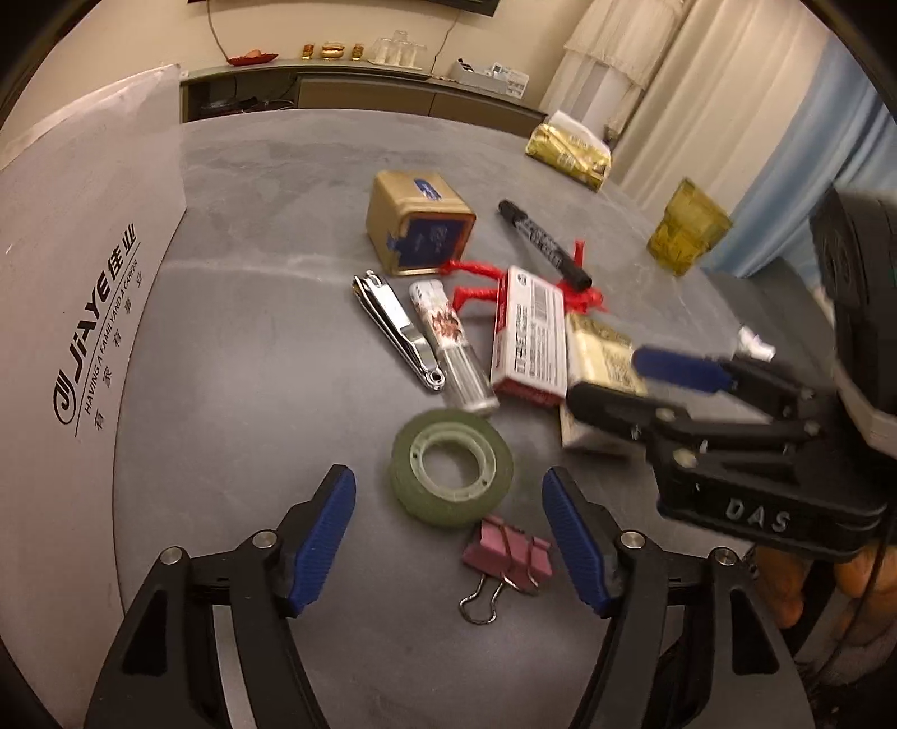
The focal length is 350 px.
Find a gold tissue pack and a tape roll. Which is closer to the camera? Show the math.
Gold tissue pack: pixel (553, 145), depth ~ 43.0 cm
Tape roll: pixel (437, 504), depth ~ 12.0 cm
Comparison: 12.0 < 43.0
Closer to the camera: tape roll
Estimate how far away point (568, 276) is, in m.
0.215
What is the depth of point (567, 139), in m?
0.431
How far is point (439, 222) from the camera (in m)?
0.174
